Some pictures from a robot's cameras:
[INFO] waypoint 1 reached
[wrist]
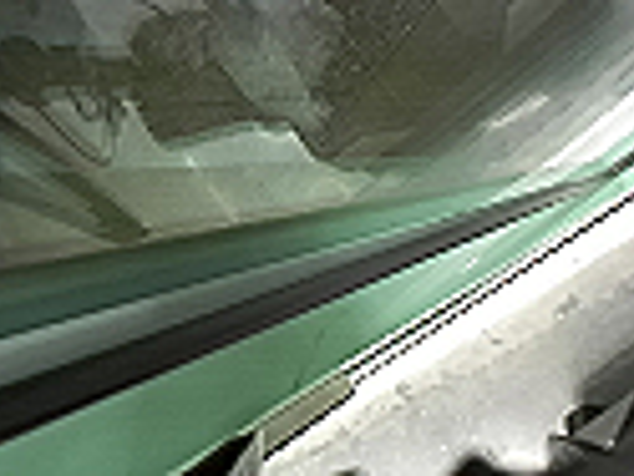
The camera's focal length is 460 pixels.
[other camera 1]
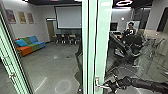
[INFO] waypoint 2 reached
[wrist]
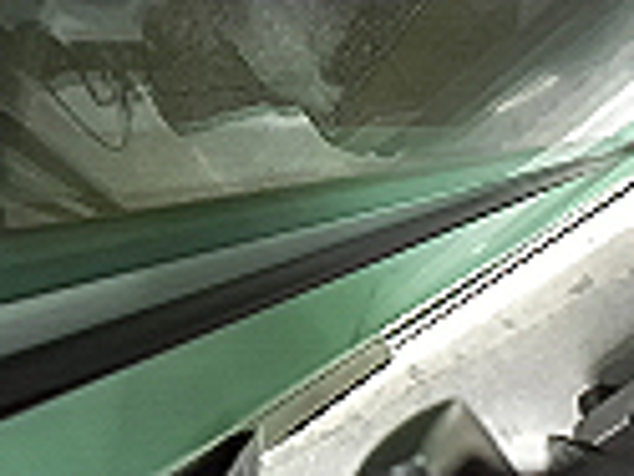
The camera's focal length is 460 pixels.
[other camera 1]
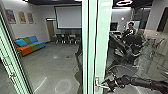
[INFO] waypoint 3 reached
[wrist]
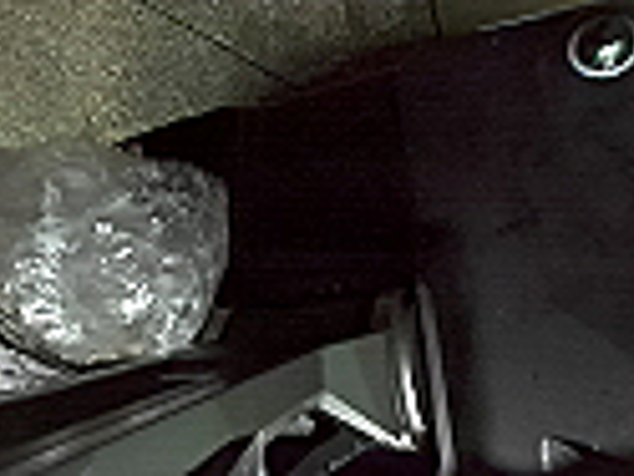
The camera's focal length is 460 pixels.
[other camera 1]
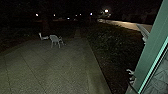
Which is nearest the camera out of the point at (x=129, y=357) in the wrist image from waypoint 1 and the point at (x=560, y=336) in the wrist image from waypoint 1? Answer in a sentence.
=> In the depth comparison of the point at (x=129, y=357) in the wrist image from waypoint 1 and the point at (x=560, y=336) in the wrist image from waypoint 1, the closer one is the point at (x=129, y=357) in the wrist image from waypoint 1.
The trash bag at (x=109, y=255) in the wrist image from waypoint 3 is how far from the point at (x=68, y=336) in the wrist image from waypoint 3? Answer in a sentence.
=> The straight-line distance between the point at (x=68, y=336) in the wrist image from waypoint 3 and the trash bag at (x=109, y=255) in the wrist image from waypoint 3 is 5.1 centimeters.
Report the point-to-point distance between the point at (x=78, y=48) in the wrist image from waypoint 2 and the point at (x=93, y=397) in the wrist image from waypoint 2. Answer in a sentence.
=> The 3D distance between the point at (x=78, y=48) in the wrist image from waypoint 2 and the point at (x=93, y=397) in the wrist image from waypoint 2 comes to 9.7 centimeters.
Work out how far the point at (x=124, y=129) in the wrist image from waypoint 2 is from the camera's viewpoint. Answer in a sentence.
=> From where the picture was taken, the point at (x=124, y=129) in the wrist image from waypoint 2 is about 14.2 centimeters away.
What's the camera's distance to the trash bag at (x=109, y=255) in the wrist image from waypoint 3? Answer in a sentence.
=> The distance from the camera to the trash bag at (x=109, y=255) in the wrist image from waypoint 3 is 26.7 centimeters.
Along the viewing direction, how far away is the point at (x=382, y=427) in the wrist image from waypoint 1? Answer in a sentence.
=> The distance between the camera and the point at (x=382, y=427) in the wrist image from waypoint 1 comes out to 144.2 centimeters.
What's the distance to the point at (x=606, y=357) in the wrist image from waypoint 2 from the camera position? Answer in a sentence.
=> The point at (x=606, y=357) in the wrist image from waypoint 2 has a depth from the camera of 98.8 centimeters.
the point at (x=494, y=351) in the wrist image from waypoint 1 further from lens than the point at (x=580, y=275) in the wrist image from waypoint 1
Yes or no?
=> yes
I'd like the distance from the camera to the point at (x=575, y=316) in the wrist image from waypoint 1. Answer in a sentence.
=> The point at (x=575, y=316) in the wrist image from waypoint 1 lies at roughly 99.8 centimeters from the camera.
